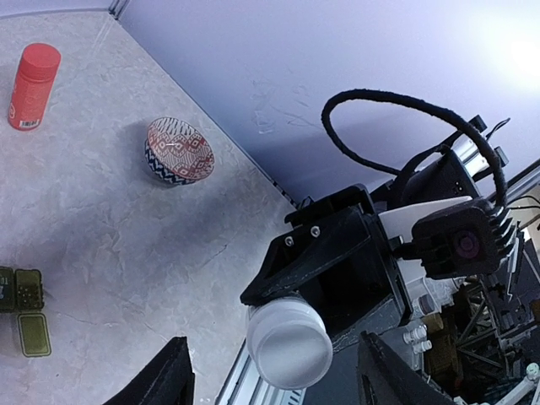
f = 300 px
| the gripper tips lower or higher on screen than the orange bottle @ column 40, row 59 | lower |
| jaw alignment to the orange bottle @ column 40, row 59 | 26 cm to the left, then 13 cm up |
